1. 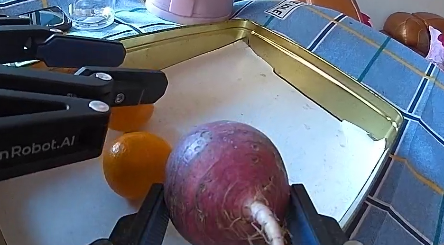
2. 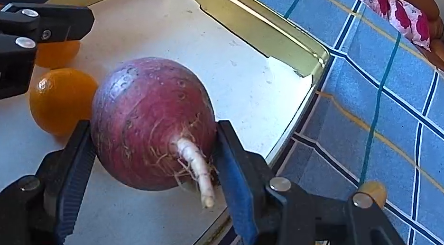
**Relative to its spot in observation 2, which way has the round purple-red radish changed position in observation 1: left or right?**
Right

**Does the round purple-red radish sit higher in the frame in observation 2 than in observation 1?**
Yes

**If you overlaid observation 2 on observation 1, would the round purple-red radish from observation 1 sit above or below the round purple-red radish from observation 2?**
Below

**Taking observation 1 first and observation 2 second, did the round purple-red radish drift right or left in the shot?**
Left

